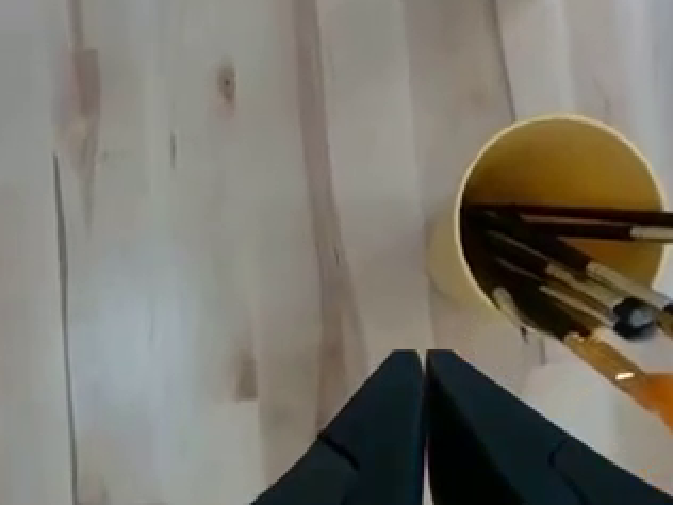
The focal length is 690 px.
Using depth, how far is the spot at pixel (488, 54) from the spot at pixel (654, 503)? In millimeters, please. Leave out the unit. 331
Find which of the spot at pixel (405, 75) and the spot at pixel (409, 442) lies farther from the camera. spot at pixel (405, 75)
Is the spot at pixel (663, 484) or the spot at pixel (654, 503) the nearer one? spot at pixel (654, 503)
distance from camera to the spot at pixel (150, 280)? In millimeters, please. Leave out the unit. 335
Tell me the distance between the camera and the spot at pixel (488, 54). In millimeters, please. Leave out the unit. 361
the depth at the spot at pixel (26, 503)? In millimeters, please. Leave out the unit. 320
